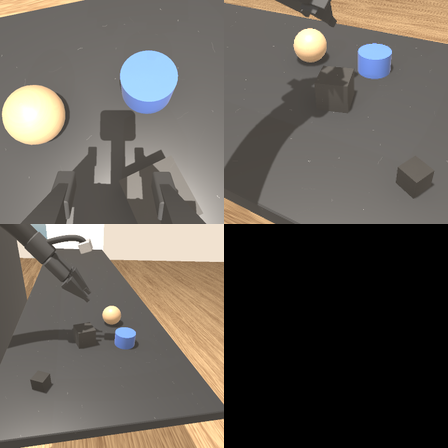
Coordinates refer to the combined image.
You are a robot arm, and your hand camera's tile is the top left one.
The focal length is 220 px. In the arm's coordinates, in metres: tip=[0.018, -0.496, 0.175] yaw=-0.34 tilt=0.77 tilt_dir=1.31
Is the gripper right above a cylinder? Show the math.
Cylinder: at (148, 81)
Spot straight below the gripper: (121, 181)
Gap right in the image ≈ 0.030 m
Gap up in the image ≈ 0.105 m
Image right, in the arm's axes = (cos(yaw), sin(yaw)) = (cos(-0.34), sin(-0.34)) = (0.943, -0.333)
Image up, in the arm's axes = (-sin(yaw), cos(yaw)) = (0.333, 0.943)
Move = gap right × image right + gap up × image up = 0.030 × (0.943, -0.333) + 0.105 × (0.333, 0.943) = (0.063, 0.089) m
Target = tip + move = (0.018, -0.496) + (0.063, 0.089) = (0.081, -0.407) m
Distance to move = √(0.063² + 0.089²) = 0.109 m
Lined up (within 0.02 m)? 0.109 ≥ 0.02, so no
